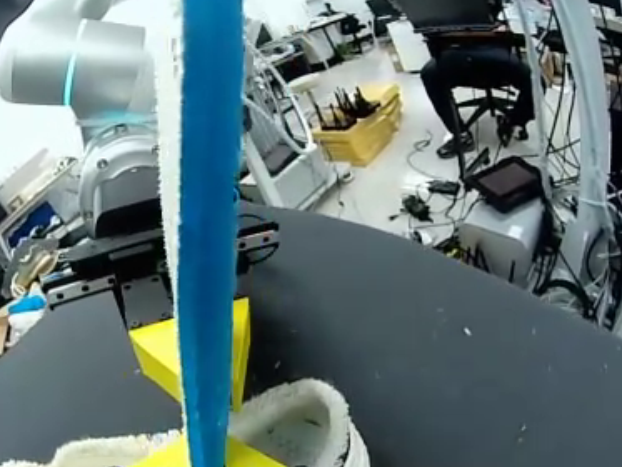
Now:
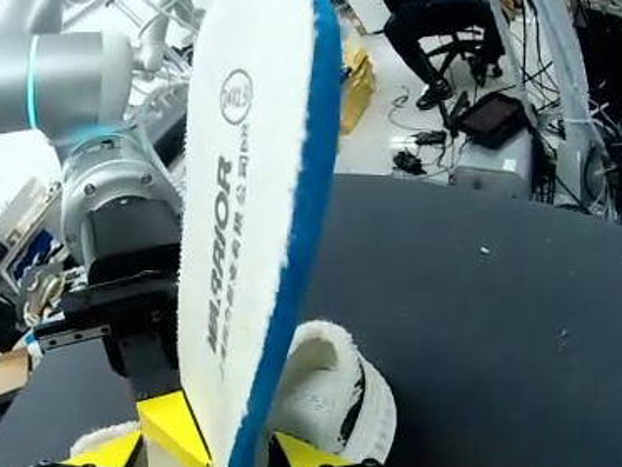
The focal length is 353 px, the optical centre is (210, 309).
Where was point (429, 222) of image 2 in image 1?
[421, 292]
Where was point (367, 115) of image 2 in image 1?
[386, 153]
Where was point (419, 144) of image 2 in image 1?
[431, 191]
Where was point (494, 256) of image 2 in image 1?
[475, 339]
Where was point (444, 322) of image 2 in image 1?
[412, 395]
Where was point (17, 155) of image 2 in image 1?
[35, 123]
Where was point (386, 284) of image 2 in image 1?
[366, 345]
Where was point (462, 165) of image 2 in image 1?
[469, 223]
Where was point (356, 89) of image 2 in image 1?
[380, 124]
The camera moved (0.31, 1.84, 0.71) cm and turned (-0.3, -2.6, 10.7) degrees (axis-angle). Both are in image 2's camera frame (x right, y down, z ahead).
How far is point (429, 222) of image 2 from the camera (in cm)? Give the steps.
Same point in image 1: (421, 292)
Lens distortion: too large to triangulate
Depth ≈ 20.7 cm
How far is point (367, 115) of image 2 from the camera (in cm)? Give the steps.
Same point in image 1: (386, 153)
Lens distortion: too large to triangulate
Depth ≈ 181.0 cm
